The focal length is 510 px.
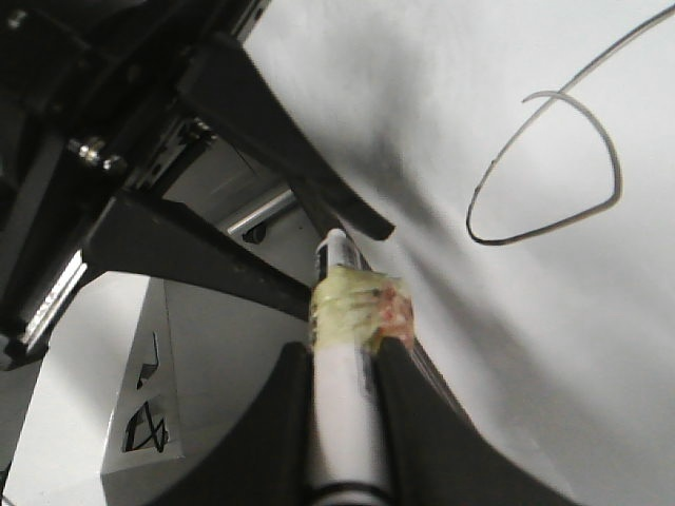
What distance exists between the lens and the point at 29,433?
20.58 inches

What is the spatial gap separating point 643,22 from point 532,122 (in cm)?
4.7

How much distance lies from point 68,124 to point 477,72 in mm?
153

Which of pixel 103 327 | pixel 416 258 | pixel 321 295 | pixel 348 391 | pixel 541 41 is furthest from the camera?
pixel 103 327

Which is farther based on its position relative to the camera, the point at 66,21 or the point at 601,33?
the point at 601,33

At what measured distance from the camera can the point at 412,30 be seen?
0.789 ft

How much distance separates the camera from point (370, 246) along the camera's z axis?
292 millimetres

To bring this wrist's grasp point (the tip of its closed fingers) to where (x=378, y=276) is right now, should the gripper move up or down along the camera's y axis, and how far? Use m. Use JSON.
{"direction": "up", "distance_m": 0.023}

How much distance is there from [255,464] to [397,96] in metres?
0.22

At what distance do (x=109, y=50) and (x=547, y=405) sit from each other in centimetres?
19.3

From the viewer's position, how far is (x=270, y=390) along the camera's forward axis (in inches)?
3.62

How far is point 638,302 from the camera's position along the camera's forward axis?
0.17 metres

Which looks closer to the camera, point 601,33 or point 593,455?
point 601,33

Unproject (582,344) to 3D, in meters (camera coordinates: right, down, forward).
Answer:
(0.087, 0.037, 0.187)

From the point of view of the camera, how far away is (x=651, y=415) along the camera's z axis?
0.17m

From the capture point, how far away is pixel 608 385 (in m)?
0.18

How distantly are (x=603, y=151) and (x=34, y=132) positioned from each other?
0.554ft

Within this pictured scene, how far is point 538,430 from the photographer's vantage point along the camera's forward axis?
0.21 m

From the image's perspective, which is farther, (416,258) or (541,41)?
(416,258)

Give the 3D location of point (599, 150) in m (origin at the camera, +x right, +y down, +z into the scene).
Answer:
(0.086, -0.030, 0.173)

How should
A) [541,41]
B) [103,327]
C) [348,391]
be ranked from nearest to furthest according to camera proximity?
[348,391] → [541,41] → [103,327]

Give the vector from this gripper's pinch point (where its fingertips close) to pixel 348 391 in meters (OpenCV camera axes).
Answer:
(0.001, -0.005, -0.024)

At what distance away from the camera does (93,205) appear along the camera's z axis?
0.15 meters

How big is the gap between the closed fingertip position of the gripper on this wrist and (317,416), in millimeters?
27

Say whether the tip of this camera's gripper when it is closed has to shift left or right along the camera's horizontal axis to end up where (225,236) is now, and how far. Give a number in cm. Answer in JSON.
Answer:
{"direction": "left", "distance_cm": 4.0}

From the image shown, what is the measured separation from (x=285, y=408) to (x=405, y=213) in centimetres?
18.8

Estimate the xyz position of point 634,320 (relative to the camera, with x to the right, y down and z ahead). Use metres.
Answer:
(0.096, 0.026, 0.170)
